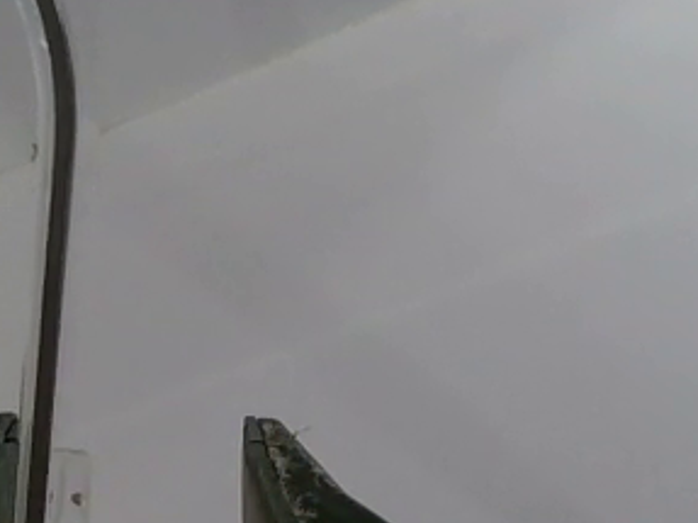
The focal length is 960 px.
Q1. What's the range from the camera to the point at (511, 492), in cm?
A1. I'd say 77.8 centimetres.

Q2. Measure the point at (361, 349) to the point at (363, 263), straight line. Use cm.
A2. Estimated: 7.1 centimetres.

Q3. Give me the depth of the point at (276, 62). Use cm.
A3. About 83.6 centimetres.

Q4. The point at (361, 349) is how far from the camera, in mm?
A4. It's roughly 796 millimetres from the lens.

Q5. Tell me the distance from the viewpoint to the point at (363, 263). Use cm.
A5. Its depth is about 80.8 centimetres.

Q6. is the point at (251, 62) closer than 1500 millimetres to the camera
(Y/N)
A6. Y

